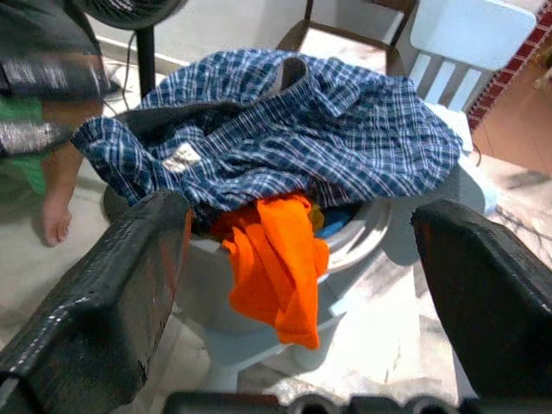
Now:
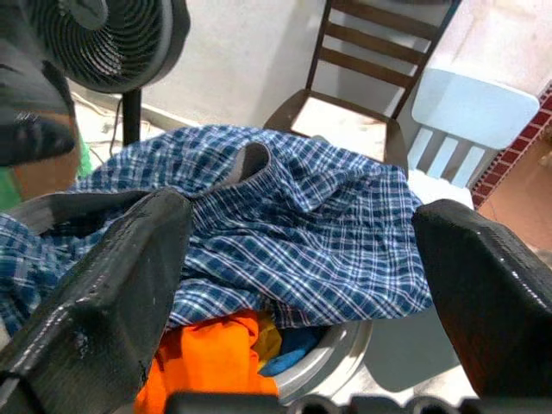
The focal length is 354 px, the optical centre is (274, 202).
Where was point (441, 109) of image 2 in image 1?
[439, 32]
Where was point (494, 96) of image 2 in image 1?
[492, 14]
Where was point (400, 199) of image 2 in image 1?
[411, 106]
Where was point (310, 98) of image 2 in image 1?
[309, 29]
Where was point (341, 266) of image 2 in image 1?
[366, 160]
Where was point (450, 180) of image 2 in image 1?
[447, 105]
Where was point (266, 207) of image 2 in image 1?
[301, 114]
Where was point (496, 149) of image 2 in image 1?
[492, 70]
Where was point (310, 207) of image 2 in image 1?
[338, 112]
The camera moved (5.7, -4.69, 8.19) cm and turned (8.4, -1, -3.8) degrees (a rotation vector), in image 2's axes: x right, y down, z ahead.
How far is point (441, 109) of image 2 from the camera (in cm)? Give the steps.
Match in image 1: (439, 32)
Lens distortion: small
Corrected for the turn = (439, 32) rotated by (-8.4, 1, 3.8) degrees = (446, 102)
Parallax in y = 102 - 109 = -7 px, too small to triangulate
Depth by eye ≈ 116.1 cm
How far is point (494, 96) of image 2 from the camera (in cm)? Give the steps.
Match in image 1: (492, 14)
Lens distortion: small
Corrected for the turn = (492, 14) rotated by (-8.4, 1, 3.8) degrees = (497, 88)
Parallax in y = 88 - 96 = -8 px, too small to triangulate
Depth by eye ≈ 109.1 cm
